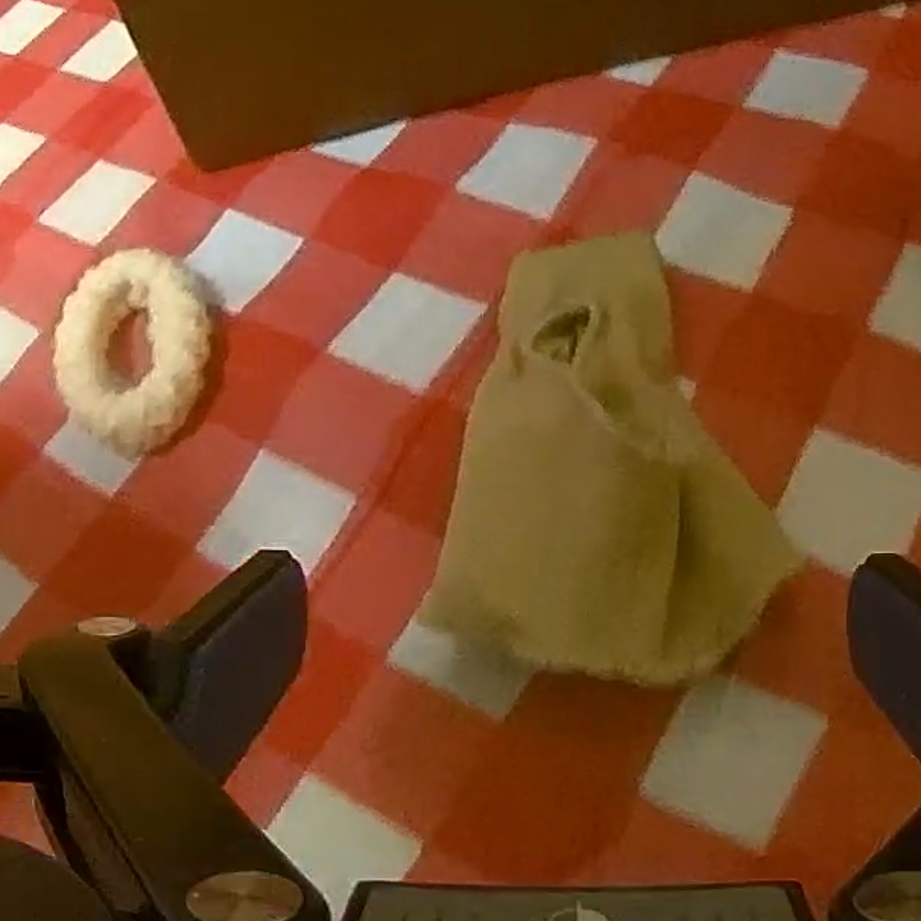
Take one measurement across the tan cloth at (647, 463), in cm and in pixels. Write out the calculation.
True size ~ 5.5 cm
Opposite edges: (470, 421), (751, 489)
Size in pixels = sqrt((751 - 470)**2 + (489 - 421)**2) = 289 px
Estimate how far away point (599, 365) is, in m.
0.216
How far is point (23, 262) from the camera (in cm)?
29.0
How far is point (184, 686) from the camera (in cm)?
9.4
